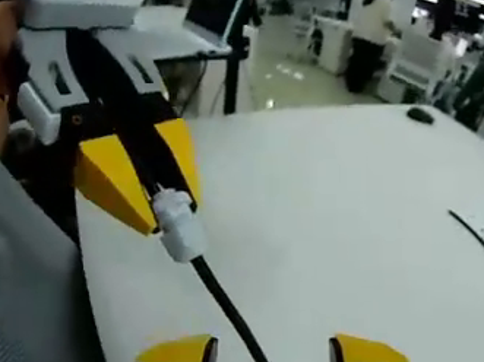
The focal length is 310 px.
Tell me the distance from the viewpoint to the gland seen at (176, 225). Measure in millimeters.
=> Approximately 124 millimeters.
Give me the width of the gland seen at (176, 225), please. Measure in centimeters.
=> The gland seen at (176, 225): about 1.8 centimeters.
